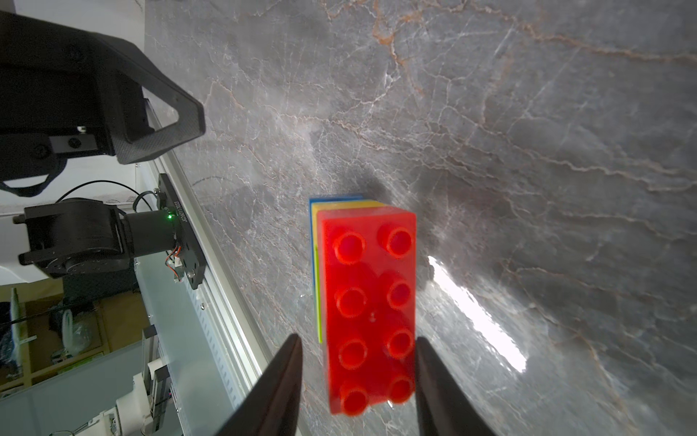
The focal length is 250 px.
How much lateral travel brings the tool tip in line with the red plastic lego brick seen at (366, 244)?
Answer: right by 0.3 cm
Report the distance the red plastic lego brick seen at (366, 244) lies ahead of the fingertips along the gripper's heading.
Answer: 0.7 cm
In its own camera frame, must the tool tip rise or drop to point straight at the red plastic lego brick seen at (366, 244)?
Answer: up
